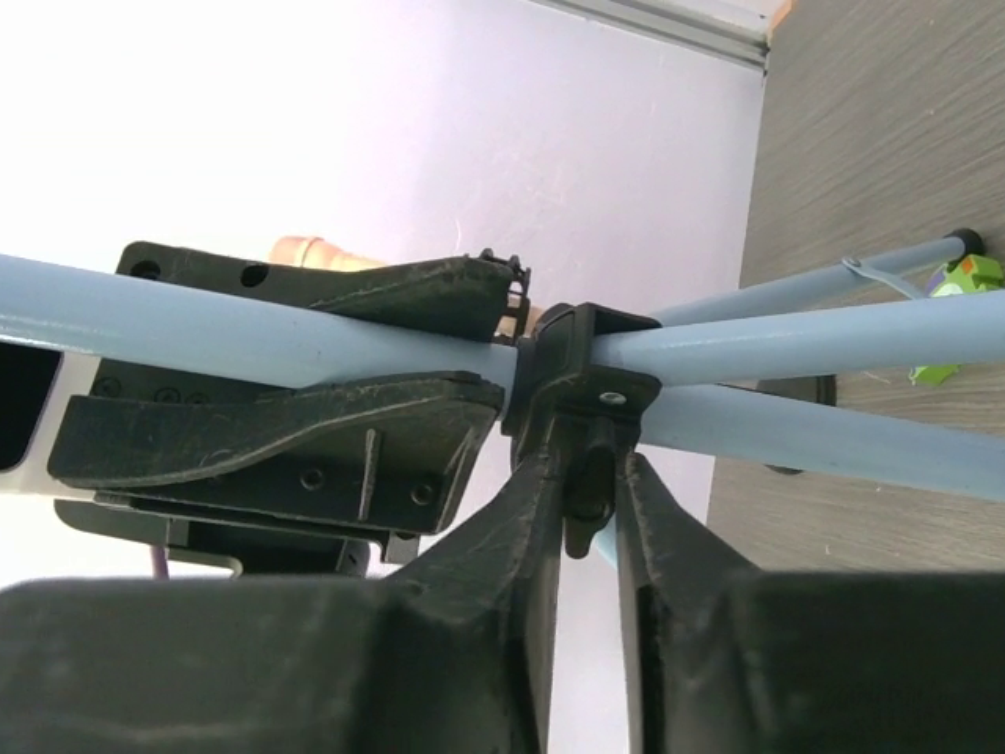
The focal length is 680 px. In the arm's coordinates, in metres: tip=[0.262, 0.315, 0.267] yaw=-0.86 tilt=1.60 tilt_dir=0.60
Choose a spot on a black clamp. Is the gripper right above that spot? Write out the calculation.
Black clamp: pixel (580, 401)
Spot straight below the gripper: (588, 467)
Gap right in the picture ≈ 0.011 m
Gap up in the picture ≈ 0.009 m
Picture right, in the arm's axes = (cos(yaw), sin(yaw)) = (cos(-0.86), sin(-0.86)) = (0.652, -0.758)
Picture up, in the arm's axes = (-sin(yaw), cos(yaw)) = (0.758, 0.652)
Move = gap right × picture right + gap up × picture up = 0.011 × (0.652, -0.758) + 0.009 × (0.758, 0.652) = (0.014, -0.002) m
New position = tip + move = (0.262, 0.315) + (0.014, -0.002) = (0.276, 0.313) m
Length of the move = √(0.014² + (-0.002)²) = 0.014 m
Lined up (within 0.02 m)? 0.014 < 0.02, so yes
